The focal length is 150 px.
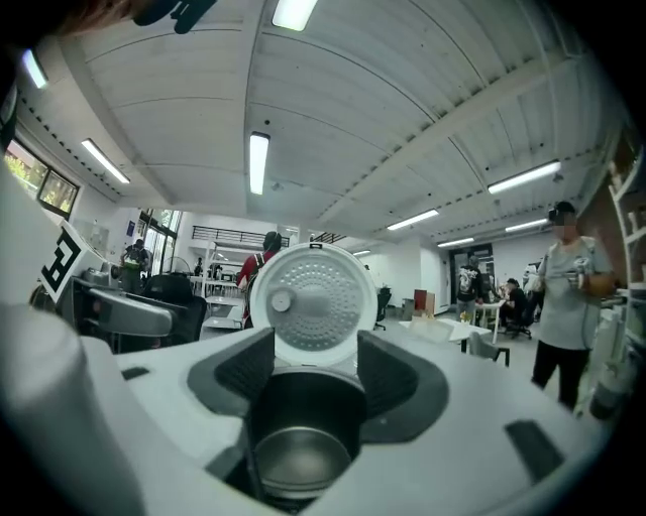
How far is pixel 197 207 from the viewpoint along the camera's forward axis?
2.969 meters

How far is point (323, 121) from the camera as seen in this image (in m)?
1.354

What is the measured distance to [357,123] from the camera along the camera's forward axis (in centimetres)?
134.2

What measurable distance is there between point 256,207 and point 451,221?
16.821 feet

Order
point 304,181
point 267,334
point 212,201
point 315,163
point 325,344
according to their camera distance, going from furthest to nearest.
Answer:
point 212,201, point 304,181, point 315,163, point 325,344, point 267,334

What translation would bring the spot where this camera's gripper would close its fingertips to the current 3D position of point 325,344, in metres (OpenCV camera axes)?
(0.030, 0.128, 0.187)

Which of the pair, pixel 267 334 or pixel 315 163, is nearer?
pixel 267 334

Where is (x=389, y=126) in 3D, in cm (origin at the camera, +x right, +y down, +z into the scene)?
(84.8, -150.0, 131.0)

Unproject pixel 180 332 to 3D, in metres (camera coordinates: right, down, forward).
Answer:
(-0.905, 0.501, 0.765)

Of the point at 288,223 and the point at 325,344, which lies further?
the point at 288,223

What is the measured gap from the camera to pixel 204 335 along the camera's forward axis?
86.96 inches

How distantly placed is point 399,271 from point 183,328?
5.528 m

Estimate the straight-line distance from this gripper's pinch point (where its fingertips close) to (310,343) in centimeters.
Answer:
22.7

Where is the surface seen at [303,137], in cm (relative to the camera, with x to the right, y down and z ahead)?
(-13.8, -148.6, 158.6)

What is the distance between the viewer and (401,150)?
1.589m

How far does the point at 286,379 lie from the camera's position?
233mm

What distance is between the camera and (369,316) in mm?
292

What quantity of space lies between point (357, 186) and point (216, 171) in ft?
7.964

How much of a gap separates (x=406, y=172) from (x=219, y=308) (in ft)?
14.395

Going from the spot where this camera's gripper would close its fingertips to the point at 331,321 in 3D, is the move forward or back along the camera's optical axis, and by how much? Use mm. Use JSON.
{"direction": "forward", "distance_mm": 197}

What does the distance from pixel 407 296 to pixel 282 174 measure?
501.0 centimetres

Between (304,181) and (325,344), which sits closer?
(325,344)

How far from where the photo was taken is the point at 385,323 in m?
3.851

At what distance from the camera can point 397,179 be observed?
222.0 cm

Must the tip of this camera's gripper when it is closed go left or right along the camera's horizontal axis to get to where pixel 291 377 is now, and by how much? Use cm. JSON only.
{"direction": "left", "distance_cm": 3.6}

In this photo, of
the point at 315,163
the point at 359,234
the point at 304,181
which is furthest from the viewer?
the point at 359,234

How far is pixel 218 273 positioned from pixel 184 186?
1936 millimetres
